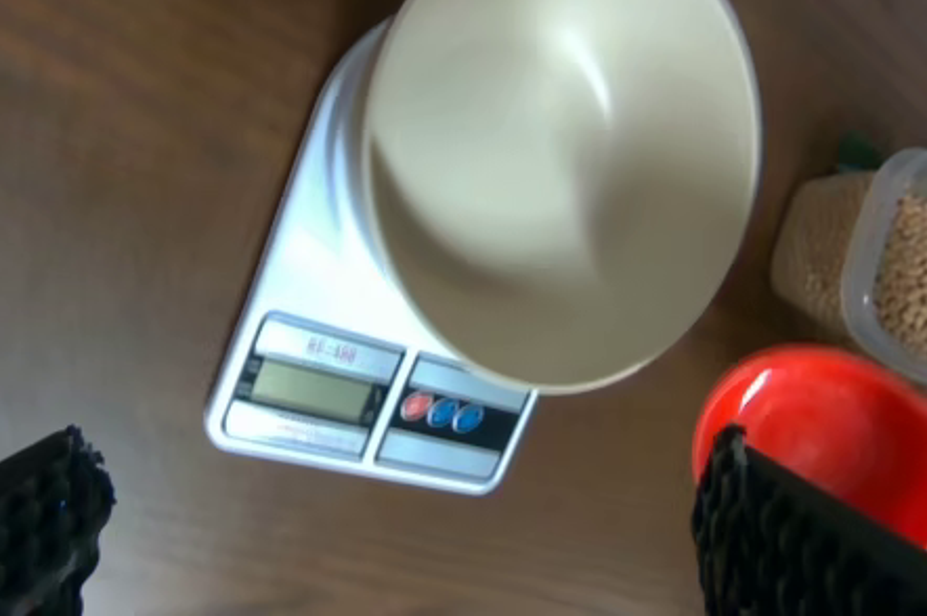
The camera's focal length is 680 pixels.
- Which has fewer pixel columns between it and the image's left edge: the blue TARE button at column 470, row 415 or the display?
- the display
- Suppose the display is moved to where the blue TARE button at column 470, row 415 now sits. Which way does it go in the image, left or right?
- right
